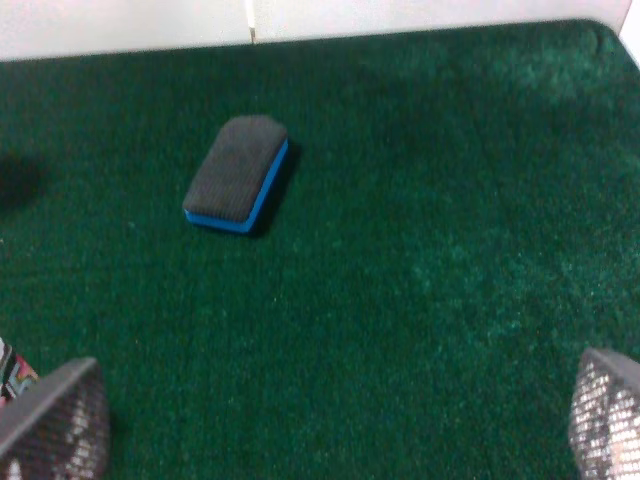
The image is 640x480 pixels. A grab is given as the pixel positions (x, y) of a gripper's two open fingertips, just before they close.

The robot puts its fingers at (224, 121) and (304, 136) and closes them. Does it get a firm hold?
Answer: No

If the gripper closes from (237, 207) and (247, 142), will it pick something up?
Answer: No

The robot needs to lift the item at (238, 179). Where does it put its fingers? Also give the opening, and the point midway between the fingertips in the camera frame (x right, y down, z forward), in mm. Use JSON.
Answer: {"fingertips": [[191, 179], [285, 189]], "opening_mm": 81, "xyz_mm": [-67, -50, 506]}

